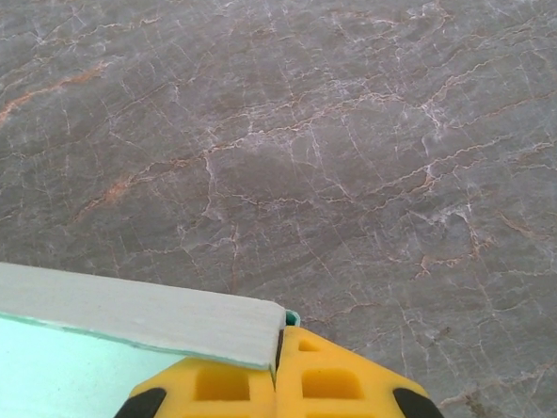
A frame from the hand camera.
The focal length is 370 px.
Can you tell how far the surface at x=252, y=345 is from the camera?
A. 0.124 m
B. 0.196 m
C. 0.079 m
C
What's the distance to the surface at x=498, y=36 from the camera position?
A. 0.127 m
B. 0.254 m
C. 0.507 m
B
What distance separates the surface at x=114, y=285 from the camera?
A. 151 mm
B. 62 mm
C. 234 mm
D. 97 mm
D
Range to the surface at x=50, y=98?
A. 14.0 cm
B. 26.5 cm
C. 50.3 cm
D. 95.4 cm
B
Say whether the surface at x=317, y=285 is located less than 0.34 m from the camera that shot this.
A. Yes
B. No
A
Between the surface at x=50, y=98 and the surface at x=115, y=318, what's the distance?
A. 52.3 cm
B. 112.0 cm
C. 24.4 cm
C
